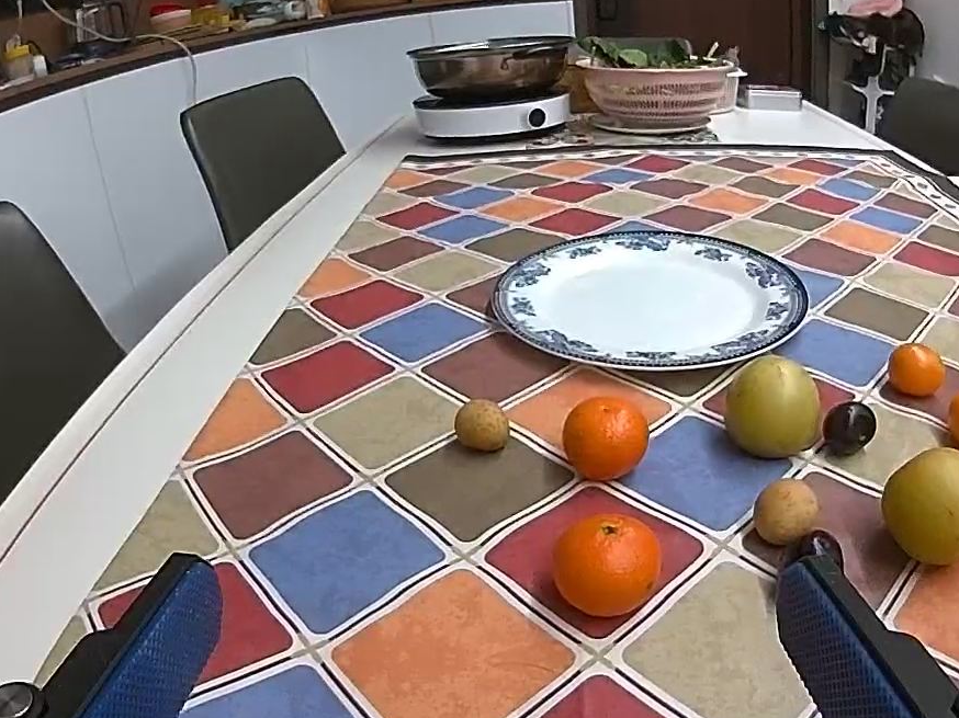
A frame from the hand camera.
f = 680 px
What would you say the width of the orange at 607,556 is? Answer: 1.5 in.
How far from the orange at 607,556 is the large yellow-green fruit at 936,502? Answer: 5.3 in.
